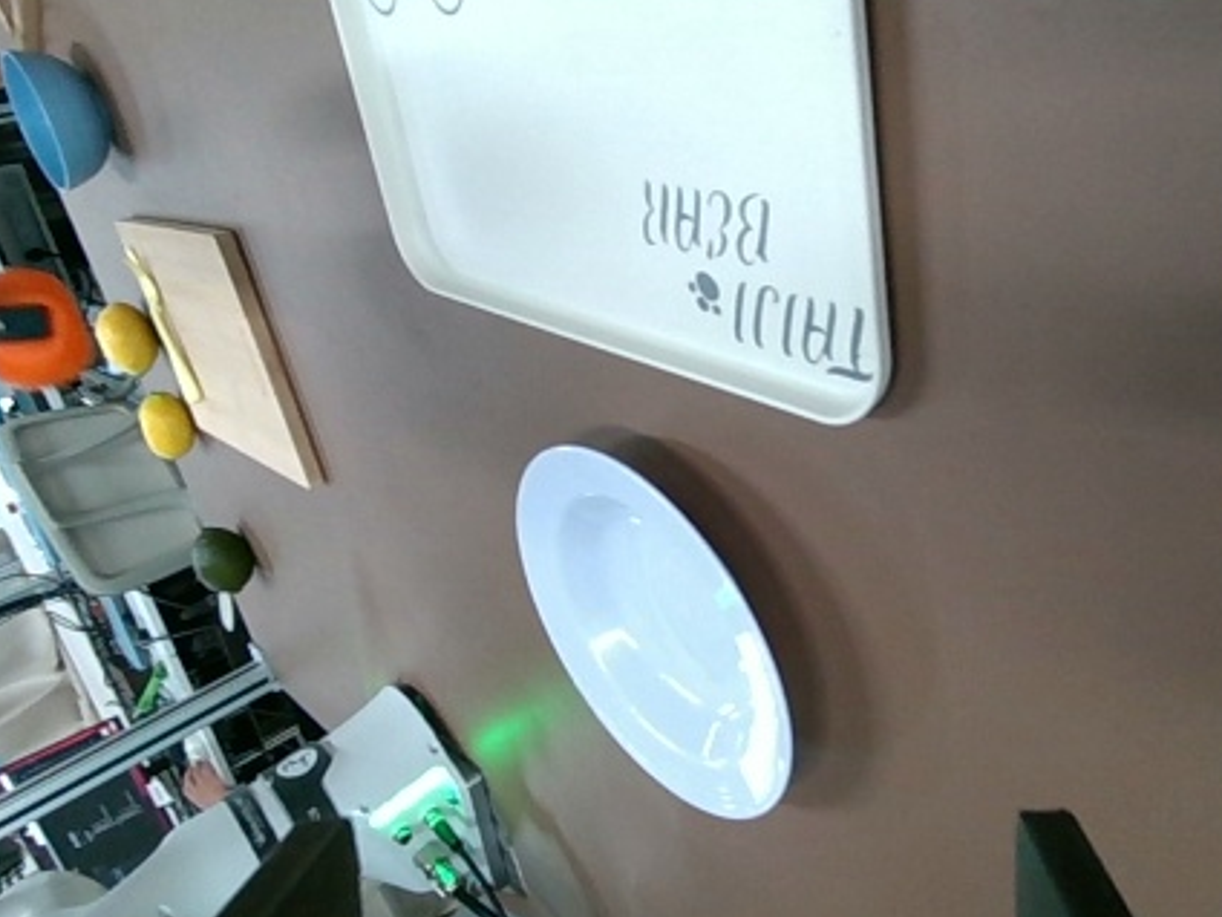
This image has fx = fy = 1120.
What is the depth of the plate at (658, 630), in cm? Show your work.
Actual span ≈ 21.6 cm
Opposite edges: (538, 457), (771, 808)
Span in the image = √((771 - 538)² + (808 - 457)²) = 421 px
Depth = focal length × actual span / span in the image = 1120 × 21.6 / 421 = 57.5 cm
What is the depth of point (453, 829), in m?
1.044
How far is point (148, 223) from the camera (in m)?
1.065
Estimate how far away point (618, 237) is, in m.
0.513
